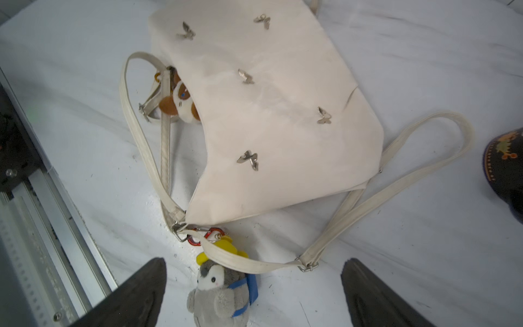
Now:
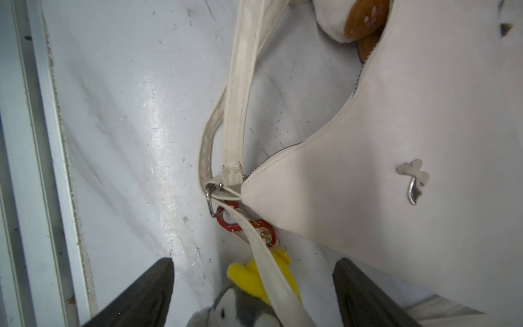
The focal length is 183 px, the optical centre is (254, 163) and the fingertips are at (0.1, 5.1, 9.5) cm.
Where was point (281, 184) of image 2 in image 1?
[204, 201]
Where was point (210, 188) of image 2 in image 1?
[174, 228]
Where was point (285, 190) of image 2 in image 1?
[208, 202]
